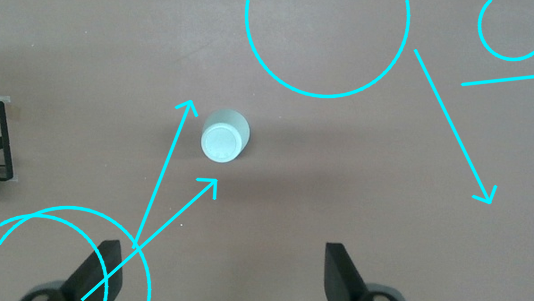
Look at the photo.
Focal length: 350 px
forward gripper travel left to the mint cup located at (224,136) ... 313 mm
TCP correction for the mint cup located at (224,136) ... left by 20 mm, then up by 8 mm
